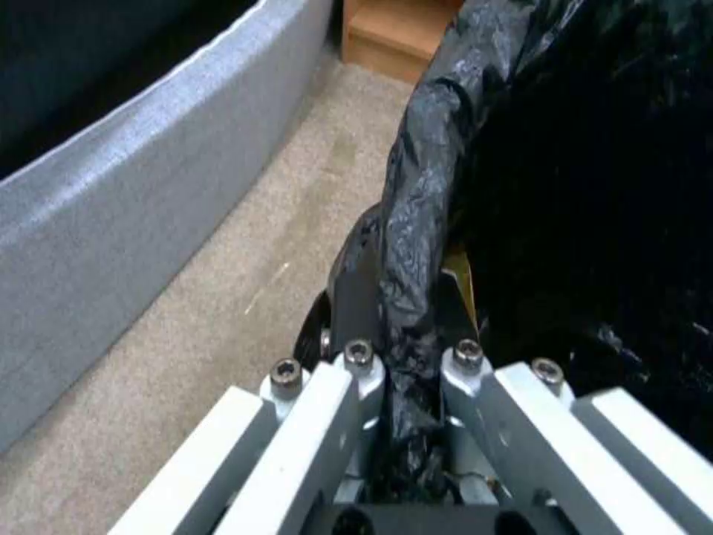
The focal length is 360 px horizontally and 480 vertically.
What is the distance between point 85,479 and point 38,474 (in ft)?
0.149

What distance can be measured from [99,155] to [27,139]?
0.051m

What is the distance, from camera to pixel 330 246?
546 millimetres

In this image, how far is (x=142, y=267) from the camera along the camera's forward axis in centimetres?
42.9

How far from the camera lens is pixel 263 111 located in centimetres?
53.3

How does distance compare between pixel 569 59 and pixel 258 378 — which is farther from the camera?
pixel 258 378

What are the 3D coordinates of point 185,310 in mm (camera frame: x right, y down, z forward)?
(-223, 43, 472)

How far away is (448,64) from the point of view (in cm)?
12.8

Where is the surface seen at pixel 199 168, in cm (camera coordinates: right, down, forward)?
(-19.5, -9.2, 44.8)

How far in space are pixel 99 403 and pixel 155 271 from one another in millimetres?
126

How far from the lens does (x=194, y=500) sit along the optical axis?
0.209 ft

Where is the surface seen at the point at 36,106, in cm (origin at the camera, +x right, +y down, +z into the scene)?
(-26.9, -10.1, 30.2)

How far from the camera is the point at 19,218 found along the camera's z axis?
298mm

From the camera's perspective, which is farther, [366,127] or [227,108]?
[366,127]

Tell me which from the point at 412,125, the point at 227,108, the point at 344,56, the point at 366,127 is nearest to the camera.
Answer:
the point at 412,125

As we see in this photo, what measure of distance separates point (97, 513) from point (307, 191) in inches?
16.06

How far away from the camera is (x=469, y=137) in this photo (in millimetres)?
129

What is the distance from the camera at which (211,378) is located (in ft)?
1.414

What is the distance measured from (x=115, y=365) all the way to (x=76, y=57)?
255mm

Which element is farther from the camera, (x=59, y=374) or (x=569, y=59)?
(x=59, y=374)

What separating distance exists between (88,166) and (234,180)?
21.0 cm

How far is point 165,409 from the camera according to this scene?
40.9 centimetres

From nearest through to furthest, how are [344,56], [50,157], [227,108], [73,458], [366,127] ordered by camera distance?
[50,157]
[73,458]
[227,108]
[366,127]
[344,56]
